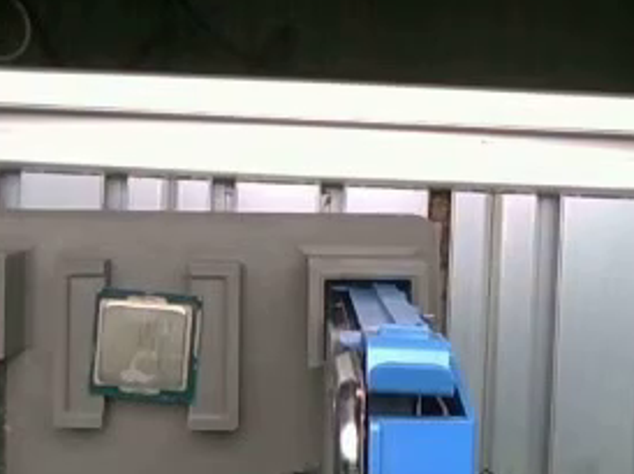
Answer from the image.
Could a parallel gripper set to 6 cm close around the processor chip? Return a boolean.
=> True
